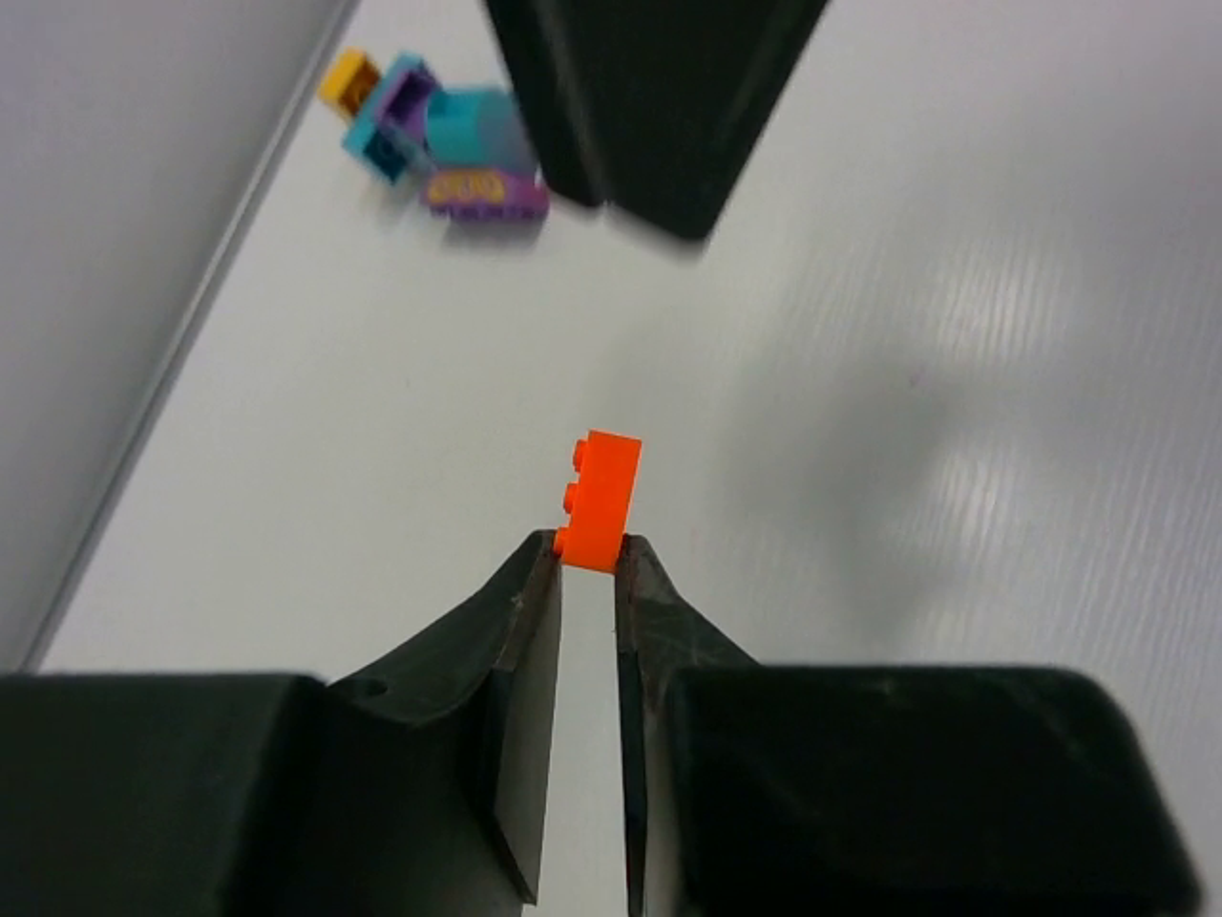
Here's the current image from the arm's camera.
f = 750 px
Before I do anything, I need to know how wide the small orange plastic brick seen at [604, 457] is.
About 1.1 cm
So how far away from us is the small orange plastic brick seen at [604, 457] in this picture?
About 13.5 cm
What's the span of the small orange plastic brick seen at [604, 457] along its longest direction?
About 2.5 cm
